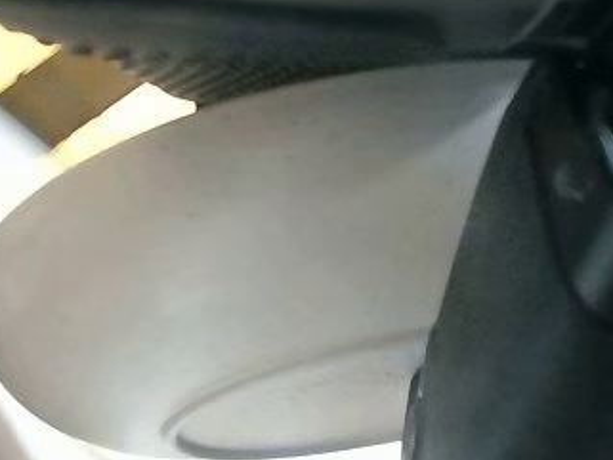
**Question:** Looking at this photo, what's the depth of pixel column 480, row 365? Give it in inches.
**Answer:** Approximately 2.7in.

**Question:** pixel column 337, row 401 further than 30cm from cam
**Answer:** Nope.

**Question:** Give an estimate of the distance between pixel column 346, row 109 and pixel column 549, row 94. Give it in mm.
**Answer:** ~33mm

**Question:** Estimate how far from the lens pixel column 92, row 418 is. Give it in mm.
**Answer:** About 154mm.

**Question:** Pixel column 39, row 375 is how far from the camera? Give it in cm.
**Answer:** It's about 14.4cm away.

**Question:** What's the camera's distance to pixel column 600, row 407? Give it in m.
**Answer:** About 0.057m from the camera.

